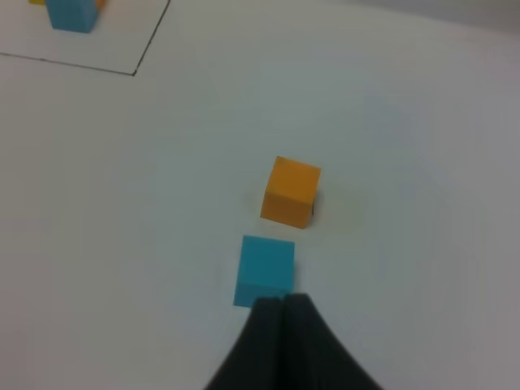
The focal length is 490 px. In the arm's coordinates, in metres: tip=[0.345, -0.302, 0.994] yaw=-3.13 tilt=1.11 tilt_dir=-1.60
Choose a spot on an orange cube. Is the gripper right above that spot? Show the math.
Orange cube: at (291, 190)
Going straight down, the gripper lands: below the image
Gap right in the image ≈ 0.045 m
Gap up in the image ≈ 0.209 m
Image right, in the arm's axes = (cos(yaw), sin(yaw)) = (cos(-3.13), sin(-3.13)) = (-1.000, -0.012)
Image up, in the arm's axes = (-sin(yaw), cos(yaw)) = (0.012, -1.000)
Move = gap right * image right + gap up * image up = 0.045 * (-1.000, -0.012) + 0.209 * (0.012, -1.000) = (-0.042, -0.210) m
Goal = tip + move = (0.345, -0.302) + (-0.042, -0.210) = (0.303, -0.512) m
Length of the move = sqrt((-0.042)^2 + (-0.210)^2) = 0.214 m
Lined up (within 0.02 m)? 0.214 >= 0.02, so no
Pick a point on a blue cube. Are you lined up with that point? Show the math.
Blue cube: at (266, 270)
Going straight down, the gripper lands: below the image
Gap right in the image ≈ 0.024 m
Gap up in the image ≈ 0.136 m
Image right, in the arm's axes = (cos(yaw), sin(yaw)) = (cos(-3.13), sin(-3.13)) = (-1.000, -0.012)
Image up, in the arm's axes = (-sin(yaw), cos(yaw)) = (0.012, -1.000)
Move = gap right * image right + gap up * image up = 0.024 * (-1.000, -0.012) + 0.136 * (0.012, -1.000) = (-0.022, -0.136) m
Goal = tip + move = (0.345, -0.302) + (-0.022, -0.136) = (0.323, -0.438) m
Length of the move = sqrt((-0.022)^2 + (-0.136)^2) = 0.138 m
Lined up (within 0.02 m)? 0.138 >= 0.02, so no
